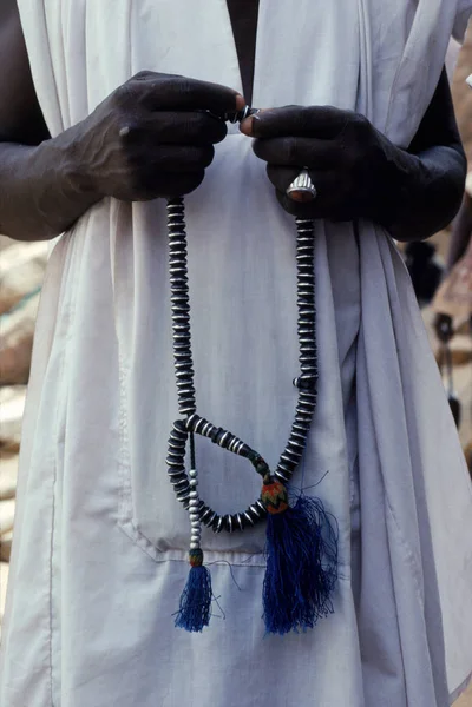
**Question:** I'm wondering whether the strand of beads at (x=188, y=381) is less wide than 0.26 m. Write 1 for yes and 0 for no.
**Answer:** 1

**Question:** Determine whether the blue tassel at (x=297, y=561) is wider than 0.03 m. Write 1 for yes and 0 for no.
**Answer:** 1

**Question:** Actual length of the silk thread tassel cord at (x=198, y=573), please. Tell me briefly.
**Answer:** close to 0.17 m

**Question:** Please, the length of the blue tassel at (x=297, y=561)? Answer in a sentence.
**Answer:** My estimate is 0.13 m.

